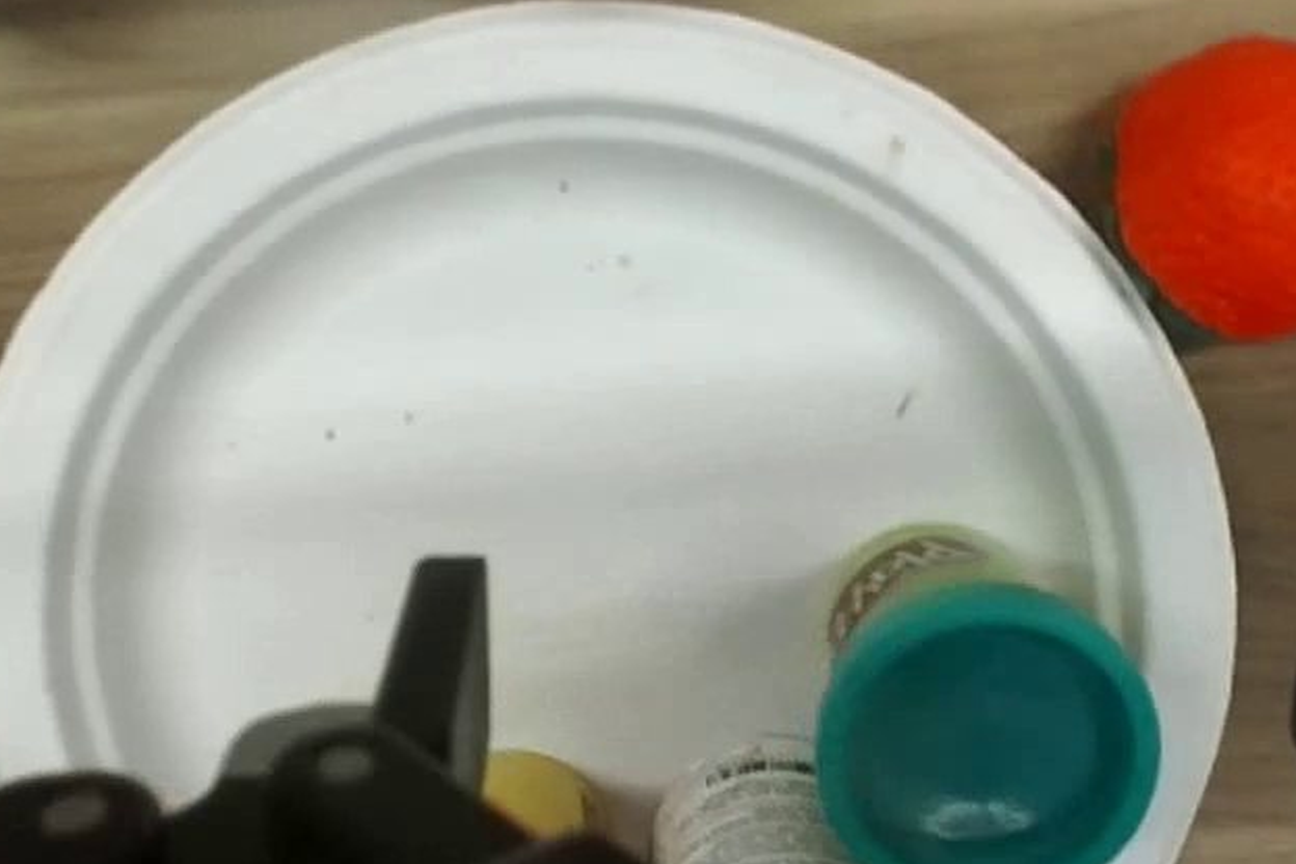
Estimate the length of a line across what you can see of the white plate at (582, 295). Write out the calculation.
True size ≈ 20.5 cm
Edge pixels: (12, 343), (1228, 539)
Apparent size = √((1228 − 12)² + (539 − 343)²) = 1232 px
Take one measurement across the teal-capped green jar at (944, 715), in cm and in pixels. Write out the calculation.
True size ≈ 5.0 cm
Edge pixels: (821, 707), (1157, 731)
Apparent size = √((1157 − 821)² + (731 − 707)²) = 337 px
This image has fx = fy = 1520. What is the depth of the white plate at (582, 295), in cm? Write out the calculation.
Depth = focal length × true size ÷ apparent size = 1520 × 20.5 ÷ 1232 = 25.3 cm
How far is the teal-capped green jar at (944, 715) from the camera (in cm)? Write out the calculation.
Depth = focal length × true size ÷ apparent size = 1520 × 5.0 ÷ 337 = 22.6 cm
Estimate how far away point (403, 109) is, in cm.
24.2
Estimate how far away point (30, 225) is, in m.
0.27
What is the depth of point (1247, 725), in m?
0.28
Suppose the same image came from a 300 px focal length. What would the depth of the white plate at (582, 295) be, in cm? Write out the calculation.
Depth = focal length × true size ÷ apparent size = 300 × 20.5 ÷ 1232 = 5.0 cm
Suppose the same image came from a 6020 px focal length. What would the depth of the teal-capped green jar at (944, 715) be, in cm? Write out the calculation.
Depth = focal length × true size ÷ apparent size = 6020 × 5.0 ÷ 337 = 89.3 cm
